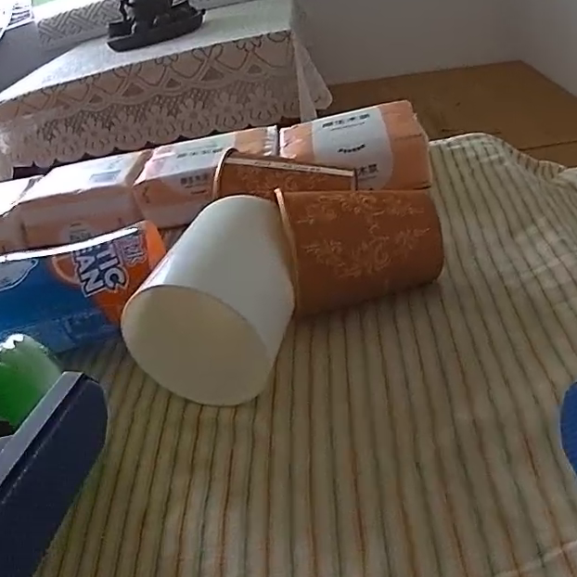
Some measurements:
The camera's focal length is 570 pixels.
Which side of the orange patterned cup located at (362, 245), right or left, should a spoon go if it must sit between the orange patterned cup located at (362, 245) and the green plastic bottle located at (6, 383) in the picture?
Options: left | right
left
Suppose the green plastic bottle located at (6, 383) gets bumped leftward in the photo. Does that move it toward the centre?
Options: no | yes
no
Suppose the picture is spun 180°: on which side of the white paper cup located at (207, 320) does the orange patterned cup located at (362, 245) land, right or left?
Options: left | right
left
